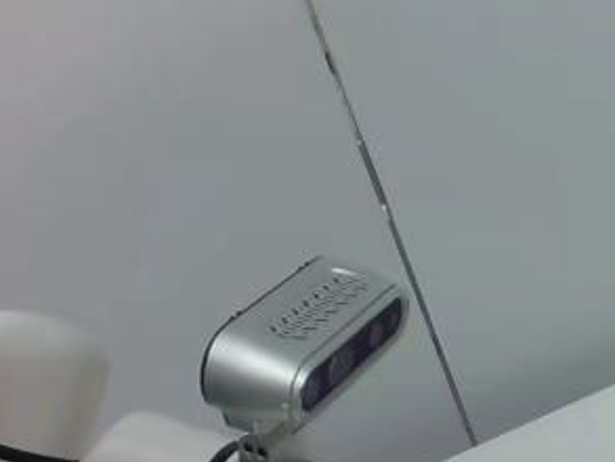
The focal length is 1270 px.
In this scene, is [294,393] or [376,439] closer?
[294,393]

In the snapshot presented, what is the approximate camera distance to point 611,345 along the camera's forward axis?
929mm

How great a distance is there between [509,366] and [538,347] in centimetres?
2.6

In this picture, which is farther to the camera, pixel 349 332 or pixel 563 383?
pixel 563 383

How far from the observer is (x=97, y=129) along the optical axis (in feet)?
2.89

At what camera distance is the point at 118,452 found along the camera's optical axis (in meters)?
0.56

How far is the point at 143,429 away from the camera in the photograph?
22.32 inches

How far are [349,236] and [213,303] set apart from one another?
107 mm

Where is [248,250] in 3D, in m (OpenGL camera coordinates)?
(-0.041, -0.014, -0.905)

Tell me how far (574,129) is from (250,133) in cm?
22.8

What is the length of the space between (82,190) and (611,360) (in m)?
0.40

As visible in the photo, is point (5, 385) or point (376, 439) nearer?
point (5, 385)

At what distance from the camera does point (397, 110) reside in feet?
2.91

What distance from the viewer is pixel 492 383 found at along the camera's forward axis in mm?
932

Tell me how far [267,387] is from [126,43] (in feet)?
1.39

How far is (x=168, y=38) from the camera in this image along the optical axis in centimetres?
87.0

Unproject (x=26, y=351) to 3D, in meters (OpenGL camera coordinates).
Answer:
(-0.120, -0.052, -0.567)

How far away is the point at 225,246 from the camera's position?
90.4 centimetres

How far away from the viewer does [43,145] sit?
0.88 m

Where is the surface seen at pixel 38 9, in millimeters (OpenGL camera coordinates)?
(-173, 144, -863)

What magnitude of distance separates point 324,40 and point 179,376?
10.24 inches
